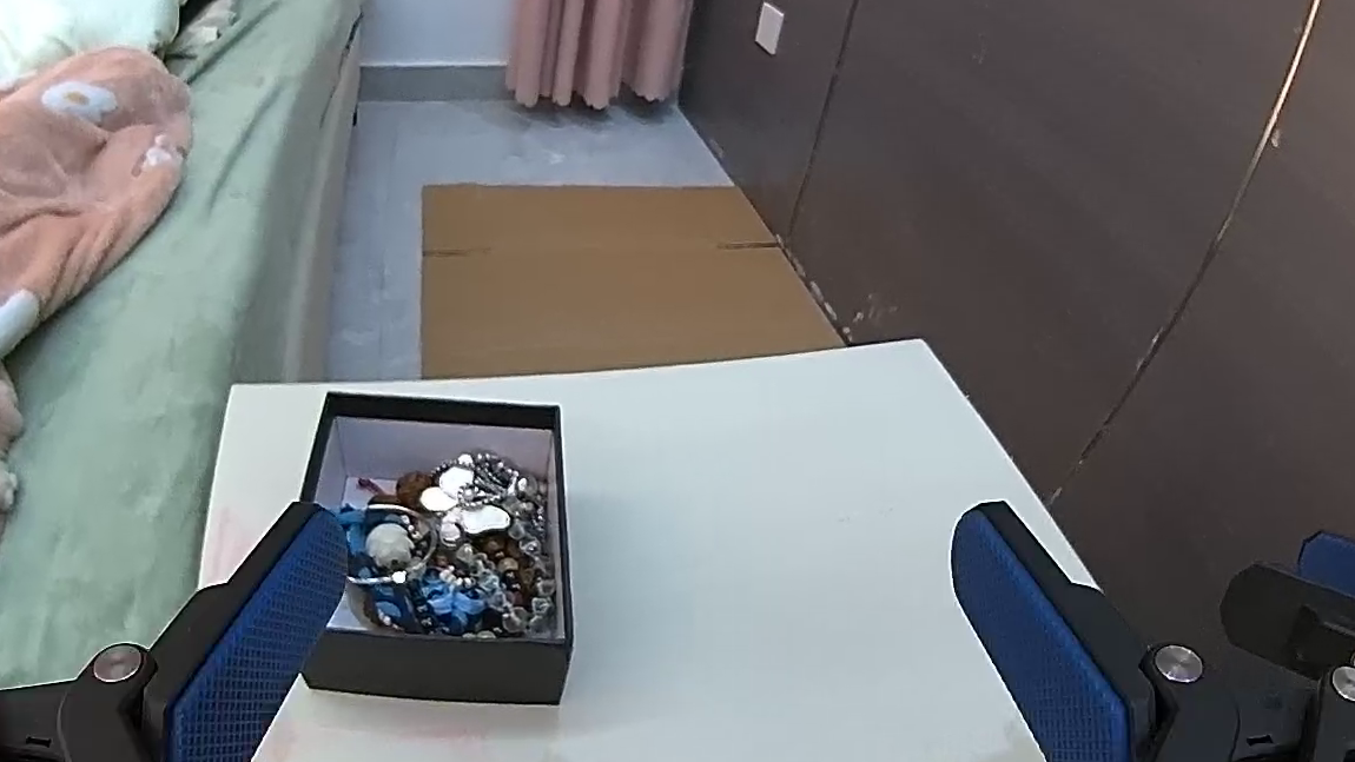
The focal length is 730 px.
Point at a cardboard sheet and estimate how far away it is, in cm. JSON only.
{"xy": [536, 280], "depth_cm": 120.6}
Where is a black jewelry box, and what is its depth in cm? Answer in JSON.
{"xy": [367, 435], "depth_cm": 30.8}
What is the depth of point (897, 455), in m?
0.39
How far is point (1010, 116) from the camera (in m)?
0.80
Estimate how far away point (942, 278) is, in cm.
94.8
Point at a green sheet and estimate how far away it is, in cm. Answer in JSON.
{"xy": [124, 382], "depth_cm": 34.1}
